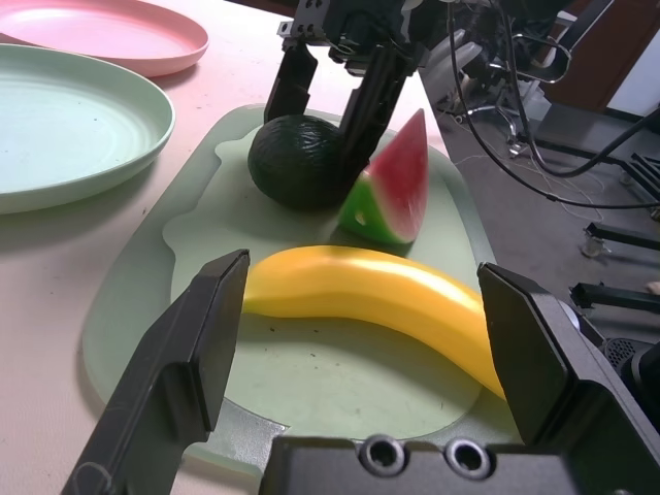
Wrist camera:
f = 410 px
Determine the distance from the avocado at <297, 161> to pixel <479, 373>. 14.7 centimetres
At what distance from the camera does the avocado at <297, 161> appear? 23.6 centimetres
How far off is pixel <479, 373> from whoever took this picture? 18.0 centimetres
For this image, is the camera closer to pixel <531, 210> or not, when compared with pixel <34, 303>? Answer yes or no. no
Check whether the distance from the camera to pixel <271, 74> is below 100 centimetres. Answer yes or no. yes
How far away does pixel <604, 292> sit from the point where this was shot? 145.9 centimetres
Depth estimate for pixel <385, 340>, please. 19.8 centimetres
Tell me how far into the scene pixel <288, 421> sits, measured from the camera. 15.9 centimetres
